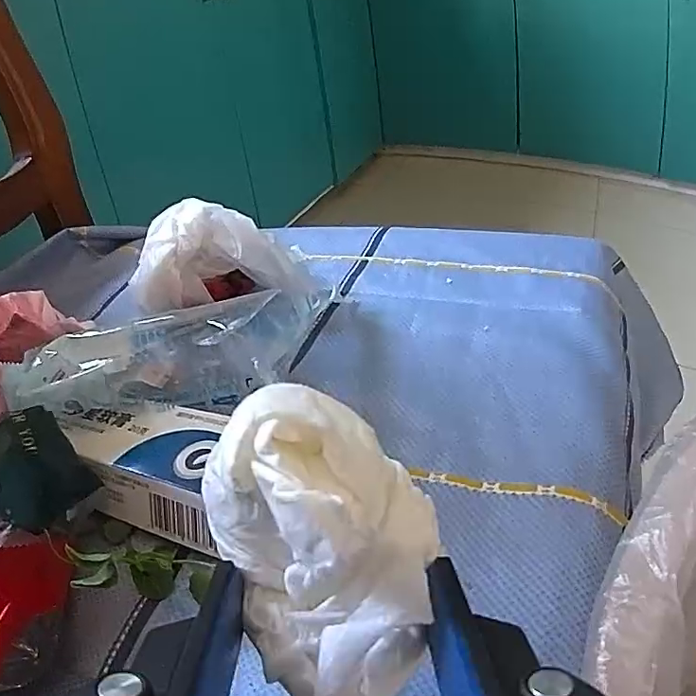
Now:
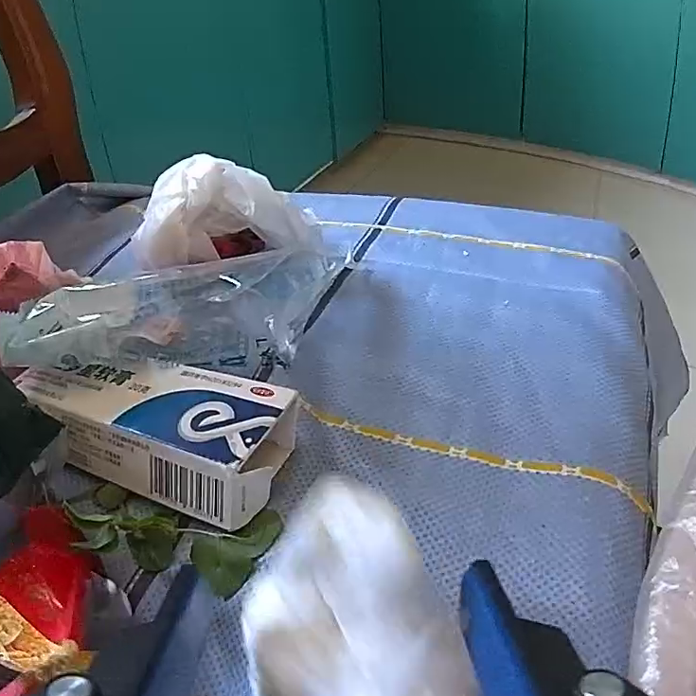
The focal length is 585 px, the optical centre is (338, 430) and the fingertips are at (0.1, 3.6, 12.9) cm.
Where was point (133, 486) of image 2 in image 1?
[136, 521]
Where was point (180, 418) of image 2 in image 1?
[176, 456]
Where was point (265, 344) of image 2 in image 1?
[252, 383]
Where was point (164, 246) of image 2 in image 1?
[158, 290]
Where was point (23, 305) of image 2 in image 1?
[27, 354]
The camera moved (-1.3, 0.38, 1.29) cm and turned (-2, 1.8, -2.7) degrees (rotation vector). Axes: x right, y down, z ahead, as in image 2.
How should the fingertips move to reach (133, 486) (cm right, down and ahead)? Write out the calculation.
Same point in image 1: (136, 521)
Lens distortion: too large to triangulate
Depth ≈ 19.9 cm
Right of the camera ≈ -7.3 cm
Down from the camera ≈ 2.0 cm
Offset = (right, down, depth) - fingertips = (-7.3, 2.0, 19.9) - (0.1, 3.6, 12.9) = (-7.4, -1.6, 7.0) cm
Between the fingers? no
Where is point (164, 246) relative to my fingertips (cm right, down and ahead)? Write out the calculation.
Same point in image 1: (158, 290)
Lens distortion: too large to triangulate
Depth ≈ 27.3 cm
Right of the camera ≈ -8.7 cm
Down from the camera ≈ -9.2 cm
Offset = (right, down, depth) - fingertips = (-8.7, -9.2, 27.3) - (0.1, 3.6, 12.9) = (-8.8, -12.8, 14.4) cm
Between the fingers? no
